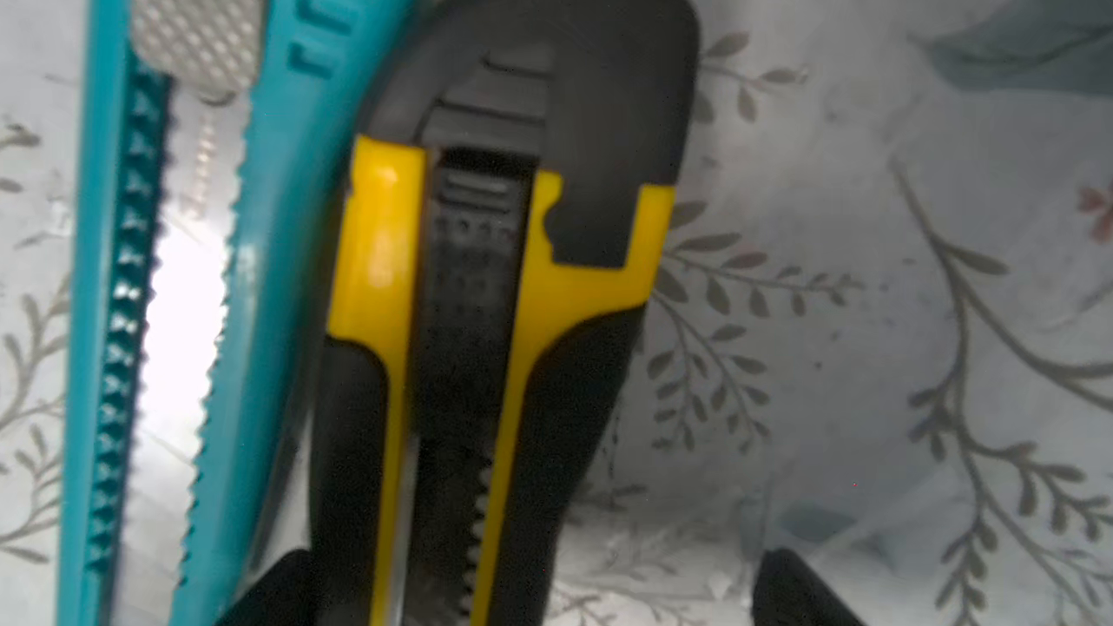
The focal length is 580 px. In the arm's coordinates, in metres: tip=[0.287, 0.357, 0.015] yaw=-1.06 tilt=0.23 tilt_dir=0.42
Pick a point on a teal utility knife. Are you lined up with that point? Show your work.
Teal utility knife: at (192, 247)
Where the gripper would land: (536, 584)
Gap right in the image: about -0.049 m
Gap up in the image: about 0.052 m
Image right, in the arm's axes = (cos(yaw), sin(yaw)) = (cos(-1.06), sin(-1.06)) = (0.489, -0.872)
Image up, in the arm's axes = (-sin(yaw), cos(yaw)) = (0.872, 0.489)
Move = gap right * image right + gap up * image up = -0.049 * (0.489, -0.872) + 0.052 * (0.872, 0.489) = (0.021, 0.068) m
New position = tip + move = (0.287, 0.357) + (0.021, 0.068) = (0.308, 0.425) m
Distance to move = sqrt(0.021^2 + 0.068^2) = 0.071 m
Lined up (within 0.02 m)? 0.071 >= 0.02, so no
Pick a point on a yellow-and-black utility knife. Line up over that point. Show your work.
Yellow-and-black utility knife: at (489, 284)
Where the gripper would land: (536, 584)
Gap right in the image: about -0.005 m
Gap up in the image: about 0.052 m
Image right, in the arm's axes = (cos(yaw), sin(yaw)) = (cos(-1.06), sin(-1.06)) = (0.489, -0.872)
Image up, in the arm's axes = (-sin(yaw), cos(yaw)) = (0.872, 0.489)
Move = gap right * image right + gap up * image up = -0.005 * (0.489, -0.872) + 0.052 * (0.872, 0.489) = (0.043, 0.030) m
New position = tip + move = (0.287, 0.357) + (0.043, 0.030) = (0.330, 0.387) m
Distance to move = sqrt(0.043^2 + 0.030^2) = 0.052 m
Lined up to begin with (within 0.02 m)? 0.052 >= 0.02, so no
